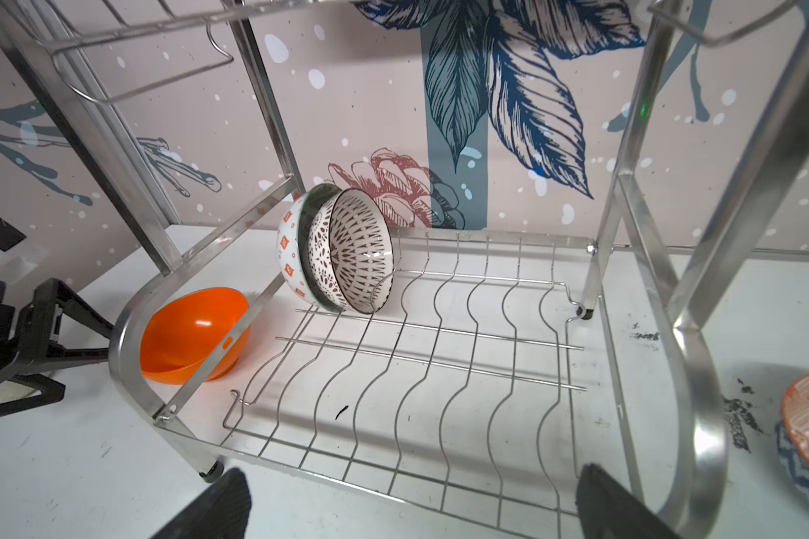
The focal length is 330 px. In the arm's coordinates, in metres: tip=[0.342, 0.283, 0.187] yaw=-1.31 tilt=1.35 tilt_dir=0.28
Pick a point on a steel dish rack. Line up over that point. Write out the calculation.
Steel dish rack: pixel (499, 367)
Where the gripper would land: below the picture
Gap right in the picture: about 0.074 m
Gap up in the picture: about 0.168 m
Picture right, in the arm's axes = (cos(yaw), sin(yaw)) = (cos(-1.31), sin(-1.31)) = (0.258, -0.966)
Picture up, in the arm's axes = (-sin(yaw), cos(yaw)) = (0.966, 0.258)
Move = gap right * picture right + gap up * picture up = 0.074 * (0.258, -0.966) + 0.168 * (0.966, 0.258) = (0.181, -0.028) m
Goal = tip + move = (0.342, 0.283) + (0.181, -0.028) = (0.523, 0.255) m
Length of the move = sqrt(0.181^2 + (-0.028)^2) = 0.183 m
Lined up before moving (within 0.02 m)? 0.183 >= 0.02, so no
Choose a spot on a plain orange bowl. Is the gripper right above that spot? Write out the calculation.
Plain orange bowl: pixel (189, 326)
Where the gripper would land: below the picture
Gap right in the picture: about -0.259 m
Gap up in the picture: about 0.224 m
Picture right, in the arm's axes = (cos(yaw), sin(yaw)) = (cos(-1.31), sin(-1.31)) = (0.258, -0.966)
Picture up, in the arm's axes = (-sin(yaw), cos(yaw)) = (0.966, 0.258)
Move = gap right * picture right + gap up * picture up = -0.259 * (0.258, -0.966) + 0.224 * (0.966, 0.258) = (0.150, 0.308) m
Goal = tip + move = (0.342, 0.283) + (0.150, 0.308) = (0.492, 0.591) m
Length of the move = sqrt(0.150^2 + 0.308^2) = 0.343 m
Lined up (within 0.02 m)? 0.343 >= 0.02, so no
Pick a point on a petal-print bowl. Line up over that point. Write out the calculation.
Petal-print bowl: pixel (351, 244)
Where the gripper would land: below the picture
Gap right in the picture: about -0.073 m
Gap up in the picture: about 0.274 m
Picture right, in the arm's axes = (cos(yaw), sin(yaw)) = (cos(-1.31), sin(-1.31)) = (0.258, -0.966)
Picture up, in the arm's axes = (-sin(yaw), cos(yaw)) = (0.966, 0.258)
Move = gap right * picture right + gap up * picture up = -0.073 * (0.258, -0.966) + 0.274 * (0.966, 0.258) = (0.246, 0.141) m
Goal = tip + move = (0.342, 0.283) + (0.246, 0.141) = (0.588, 0.424) m
Length of the move = sqrt(0.246^2 + 0.141^2) = 0.284 m
Lined up before moving (within 0.02 m)? 0.284 >= 0.02, so no
